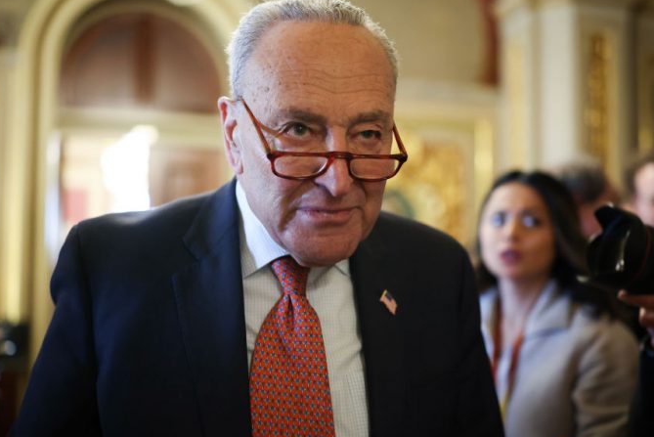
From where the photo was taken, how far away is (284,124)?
1283 millimetres

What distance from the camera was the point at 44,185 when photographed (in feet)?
17.6

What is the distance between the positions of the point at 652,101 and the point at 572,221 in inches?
175

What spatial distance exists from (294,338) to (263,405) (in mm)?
123

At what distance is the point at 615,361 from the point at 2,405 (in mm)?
3679

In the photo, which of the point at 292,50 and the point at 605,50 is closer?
the point at 292,50

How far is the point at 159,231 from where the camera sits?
1482 millimetres

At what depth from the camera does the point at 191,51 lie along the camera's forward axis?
6120mm

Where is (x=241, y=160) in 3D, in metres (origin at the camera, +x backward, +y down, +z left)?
(-1.38, -0.10, 0.14)

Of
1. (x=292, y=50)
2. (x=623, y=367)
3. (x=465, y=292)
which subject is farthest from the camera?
(x=623, y=367)

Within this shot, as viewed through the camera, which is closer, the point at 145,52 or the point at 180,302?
the point at 180,302

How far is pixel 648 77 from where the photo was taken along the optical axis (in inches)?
253

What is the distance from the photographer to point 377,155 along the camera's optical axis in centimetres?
130

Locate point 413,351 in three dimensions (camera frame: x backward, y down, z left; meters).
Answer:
(-1.48, 0.24, -0.15)

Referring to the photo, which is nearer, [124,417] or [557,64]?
[124,417]

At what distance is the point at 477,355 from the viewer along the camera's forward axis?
157 centimetres

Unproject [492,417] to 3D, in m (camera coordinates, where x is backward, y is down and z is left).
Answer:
(-1.53, 0.37, -0.31)

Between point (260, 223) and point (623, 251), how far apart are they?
69cm

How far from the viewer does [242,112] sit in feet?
4.41

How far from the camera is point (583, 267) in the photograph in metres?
2.38

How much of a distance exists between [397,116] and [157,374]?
5.03 metres

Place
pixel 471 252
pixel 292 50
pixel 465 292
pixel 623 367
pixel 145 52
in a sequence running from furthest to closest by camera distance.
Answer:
pixel 145 52, pixel 471 252, pixel 623 367, pixel 465 292, pixel 292 50

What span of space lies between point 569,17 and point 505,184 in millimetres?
3952
